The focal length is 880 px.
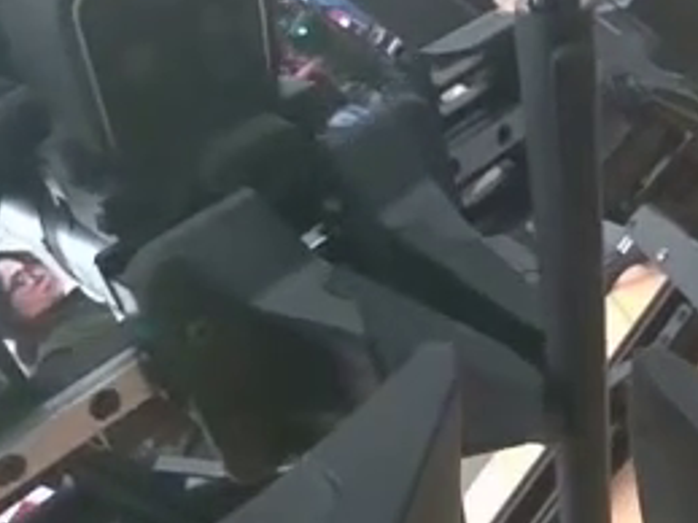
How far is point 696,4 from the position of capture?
2.306 m

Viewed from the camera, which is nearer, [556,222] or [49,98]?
[556,222]

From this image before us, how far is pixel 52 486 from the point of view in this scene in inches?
7.42

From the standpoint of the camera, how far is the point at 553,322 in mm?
128

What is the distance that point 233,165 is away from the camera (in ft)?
0.652

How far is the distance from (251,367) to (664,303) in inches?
18.31

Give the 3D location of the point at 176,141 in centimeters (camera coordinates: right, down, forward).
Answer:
(-3.7, -2.7, 20.2)

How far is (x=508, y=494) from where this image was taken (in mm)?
692

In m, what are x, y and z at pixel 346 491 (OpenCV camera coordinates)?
(0.000, 0.017, 0.067)

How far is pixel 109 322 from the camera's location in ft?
0.655

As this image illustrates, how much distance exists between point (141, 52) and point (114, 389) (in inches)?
2.71

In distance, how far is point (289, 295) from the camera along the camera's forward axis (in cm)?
16.9

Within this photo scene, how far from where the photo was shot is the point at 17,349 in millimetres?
196

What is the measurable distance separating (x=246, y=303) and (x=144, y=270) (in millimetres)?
19

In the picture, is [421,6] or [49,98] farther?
[421,6]

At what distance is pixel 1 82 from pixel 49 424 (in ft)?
0.360

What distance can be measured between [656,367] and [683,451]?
0.043 ft

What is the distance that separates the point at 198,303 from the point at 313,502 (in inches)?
4.36

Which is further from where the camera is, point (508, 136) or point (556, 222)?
point (508, 136)

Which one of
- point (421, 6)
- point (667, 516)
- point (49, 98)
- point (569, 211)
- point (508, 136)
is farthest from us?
point (421, 6)

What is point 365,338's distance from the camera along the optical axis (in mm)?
157

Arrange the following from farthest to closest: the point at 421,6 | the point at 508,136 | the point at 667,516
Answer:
the point at 421,6 > the point at 508,136 > the point at 667,516

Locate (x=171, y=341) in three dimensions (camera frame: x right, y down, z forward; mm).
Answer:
(-33, 15, 172)
